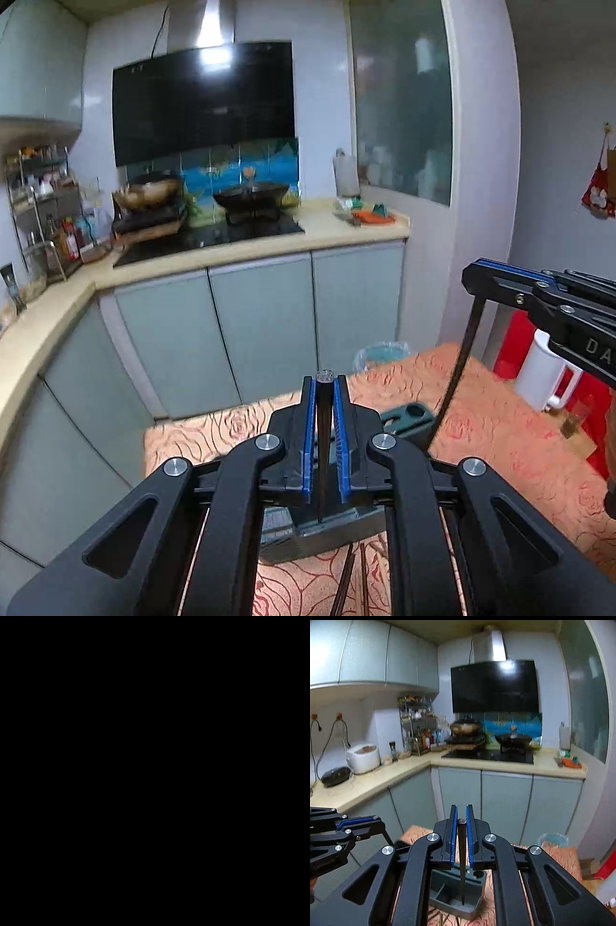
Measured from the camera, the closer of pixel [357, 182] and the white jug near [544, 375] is the white jug near [544, 375].
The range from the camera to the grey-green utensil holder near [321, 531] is 8 in.
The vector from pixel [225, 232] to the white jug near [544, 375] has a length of 47 in.
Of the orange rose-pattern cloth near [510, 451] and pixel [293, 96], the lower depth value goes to the orange rose-pattern cloth near [510, 451].
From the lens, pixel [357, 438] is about 3 in away.
